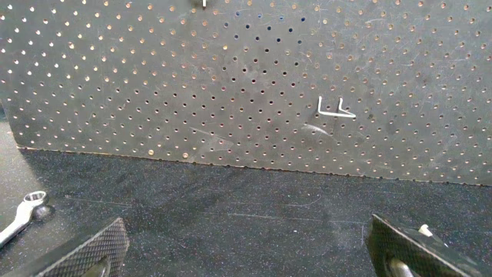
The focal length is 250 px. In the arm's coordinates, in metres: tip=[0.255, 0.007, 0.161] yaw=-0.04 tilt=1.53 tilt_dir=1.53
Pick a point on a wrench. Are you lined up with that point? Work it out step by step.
Wrench: at (36, 199)
Where the gripper would land if it went straight down: below the picture
Gap right in the picture: about -0.241 m
Gap up in the picture: about 0.138 m
Picture right, in the arm's axes = (cos(yaw), sin(yaw)) = (cos(-0.04), sin(-0.04)) = (0.999, -0.040)
Picture up, in the arm's axes = (-sin(yaw), cos(yaw)) = (0.040, 0.999)
Move = gap right * picture right + gap up * picture up = -0.241 * (0.999, -0.040) + 0.138 * (0.040, 0.999) = (-0.235, 0.148) m
New position = tip + move = (0.255, 0.007) + (-0.235, 0.148) = (0.020, 0.155) m
Length of the move = sqrt((-0.235)^2 + 0.148^2) = 0.278 m
Lined up (within 0.02 m)? 0.278 >= 0.02, so no
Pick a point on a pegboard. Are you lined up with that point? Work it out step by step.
Pegboard: at (170, 80)
Where the gripper would land if it went straight down: below the picture
Gap right in the picture: about -0.109 m
Gap up in the picture: about 0.253 m
Picture right, in the arm's axes = (cos(yaw), sin(yaw)) = (cos(-0.04), sin(-0.04)) = (0.999, -0.040)
Picture up, in the arm's axes = (-sin(yaw), cos(yaw)) = (0.040, 0.999)
Move = gap right * picture right + gap up * picture up = -0.109 * (0.999, -0.040) + 0.253 * (0.040, 0.999) = (-0.099, 0.257) m
New position = tip + move = (0.255, 0.007) + (-0.099, 0.257) = (0.156, 0.264) m
Length of the move = sqrt((-0.099)^2 + 0.257^2) = 0.275 m
Lined up (within 0.02 m)? 0.275 >= 0.02, so no
